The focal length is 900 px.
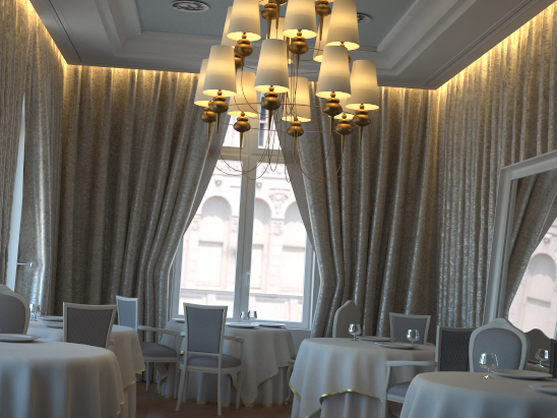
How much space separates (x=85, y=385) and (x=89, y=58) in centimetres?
639

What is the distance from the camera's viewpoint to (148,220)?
11689mm

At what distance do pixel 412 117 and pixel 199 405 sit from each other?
496 centimetres

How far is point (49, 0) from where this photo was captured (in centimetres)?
892

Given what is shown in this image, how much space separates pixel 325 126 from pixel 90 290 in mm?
3748

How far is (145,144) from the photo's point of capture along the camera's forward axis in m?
11.8

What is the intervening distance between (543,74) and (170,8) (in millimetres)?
4014

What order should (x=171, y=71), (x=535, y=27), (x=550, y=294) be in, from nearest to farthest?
(x=550, y=294) → (x=535, y=27) → (x=171, y=71)

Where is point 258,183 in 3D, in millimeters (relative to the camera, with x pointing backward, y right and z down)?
(-18832, -419, -534)

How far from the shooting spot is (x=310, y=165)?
11.9m

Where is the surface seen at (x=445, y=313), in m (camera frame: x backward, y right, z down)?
(-11.49, 2.08, 1.30)

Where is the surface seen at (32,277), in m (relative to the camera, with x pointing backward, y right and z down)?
(-10.51, -2.91, 0.80)

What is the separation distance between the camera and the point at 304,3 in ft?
21.6

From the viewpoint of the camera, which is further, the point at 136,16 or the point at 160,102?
the point at 160,102

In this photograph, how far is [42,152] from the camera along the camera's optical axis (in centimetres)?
1009

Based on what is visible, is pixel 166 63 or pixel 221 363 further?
pixel 166 63

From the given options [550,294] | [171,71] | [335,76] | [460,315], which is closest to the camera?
[335,76]

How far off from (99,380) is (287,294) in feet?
42.0

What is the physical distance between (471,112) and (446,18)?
2.14 metres

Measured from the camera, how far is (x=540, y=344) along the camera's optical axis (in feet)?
24.9

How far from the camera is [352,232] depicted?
12.1 m

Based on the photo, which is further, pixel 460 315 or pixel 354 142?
pixel 354 142

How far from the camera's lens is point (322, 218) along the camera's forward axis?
11.8m
